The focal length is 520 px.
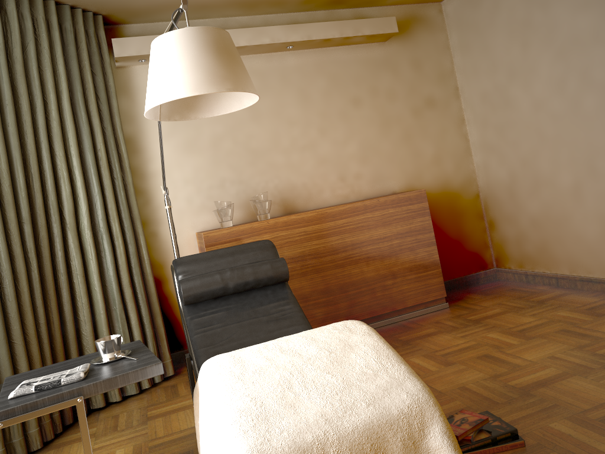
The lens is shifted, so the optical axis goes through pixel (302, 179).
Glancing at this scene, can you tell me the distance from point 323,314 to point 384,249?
2.09ft

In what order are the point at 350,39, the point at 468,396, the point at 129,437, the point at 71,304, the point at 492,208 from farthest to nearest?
the point at 492,208
the point at 350,39
the point at 71,304
the point at 129,437
the point at 468,396

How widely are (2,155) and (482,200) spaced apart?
3634 millimetres

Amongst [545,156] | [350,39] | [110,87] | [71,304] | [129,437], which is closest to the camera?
[129,437]

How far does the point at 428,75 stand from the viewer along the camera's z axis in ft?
14.8

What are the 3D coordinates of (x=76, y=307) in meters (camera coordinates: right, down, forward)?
(-1.32, 0.74, 3.04)

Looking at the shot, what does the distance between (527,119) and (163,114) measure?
2.84 m

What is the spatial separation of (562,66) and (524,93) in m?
0.40

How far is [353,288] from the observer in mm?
3651

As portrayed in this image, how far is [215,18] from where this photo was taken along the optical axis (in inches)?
157

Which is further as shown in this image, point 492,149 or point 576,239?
point 492,149

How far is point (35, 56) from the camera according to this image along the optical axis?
3.01 m

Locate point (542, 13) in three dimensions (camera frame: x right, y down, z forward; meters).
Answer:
(1.65, -1.14, 3.59)

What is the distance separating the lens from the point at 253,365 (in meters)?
1.67

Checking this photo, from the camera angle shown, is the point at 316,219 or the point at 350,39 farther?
the point at 350,39

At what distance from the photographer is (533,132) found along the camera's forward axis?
12.6ft

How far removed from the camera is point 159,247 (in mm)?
3714

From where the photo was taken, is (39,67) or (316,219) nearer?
(39,67)

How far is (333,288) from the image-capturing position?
3607mm

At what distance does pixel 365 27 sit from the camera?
162 inches

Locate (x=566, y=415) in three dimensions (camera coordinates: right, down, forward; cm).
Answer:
(99, 89, 197)

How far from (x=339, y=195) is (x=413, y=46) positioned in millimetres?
1465

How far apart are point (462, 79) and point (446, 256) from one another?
1.53 metres
